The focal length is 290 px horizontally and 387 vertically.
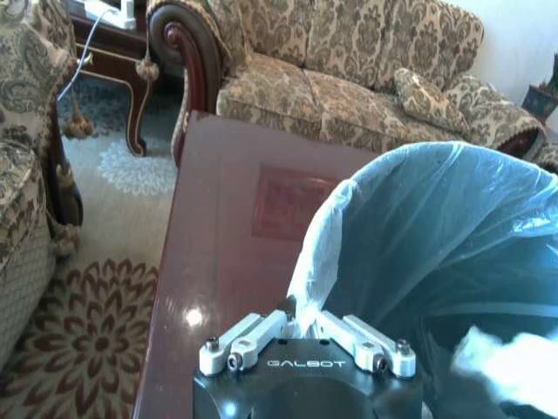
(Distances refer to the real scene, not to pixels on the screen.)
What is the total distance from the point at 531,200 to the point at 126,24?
1.51 metres

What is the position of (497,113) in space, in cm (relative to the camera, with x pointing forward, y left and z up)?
(182.7, -138.1, 48.6)

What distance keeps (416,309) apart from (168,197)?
136.4 centimetres

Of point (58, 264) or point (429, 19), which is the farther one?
point (429, 19)

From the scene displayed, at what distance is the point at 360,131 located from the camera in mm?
1520

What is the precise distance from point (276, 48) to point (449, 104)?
45.41 inches

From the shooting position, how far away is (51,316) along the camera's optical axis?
95.5cm

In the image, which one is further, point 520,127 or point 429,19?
point 429,19

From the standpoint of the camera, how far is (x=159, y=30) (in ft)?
3.99

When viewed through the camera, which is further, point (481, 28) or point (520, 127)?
point (481, 28)

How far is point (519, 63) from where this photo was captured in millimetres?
2535

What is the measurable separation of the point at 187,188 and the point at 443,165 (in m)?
0.62

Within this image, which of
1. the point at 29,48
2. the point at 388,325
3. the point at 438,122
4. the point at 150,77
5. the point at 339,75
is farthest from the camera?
the point at 339,75

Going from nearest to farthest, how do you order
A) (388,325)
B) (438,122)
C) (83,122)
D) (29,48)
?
(388,325), (29,48), (83,122), (438,122)

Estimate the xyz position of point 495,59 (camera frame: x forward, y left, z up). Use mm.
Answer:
(2484, -1862, 1019)

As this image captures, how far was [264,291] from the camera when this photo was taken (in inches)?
22.99

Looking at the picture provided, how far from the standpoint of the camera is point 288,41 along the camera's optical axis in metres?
1.82

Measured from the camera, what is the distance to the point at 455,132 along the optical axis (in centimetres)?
184.1

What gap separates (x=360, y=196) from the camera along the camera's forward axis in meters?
0.19

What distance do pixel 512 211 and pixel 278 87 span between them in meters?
1.36

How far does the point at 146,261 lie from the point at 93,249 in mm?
207

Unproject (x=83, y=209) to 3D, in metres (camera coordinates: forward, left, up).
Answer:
(1.147, 0.824, 0.015)

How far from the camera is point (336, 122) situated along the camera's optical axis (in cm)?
148.5
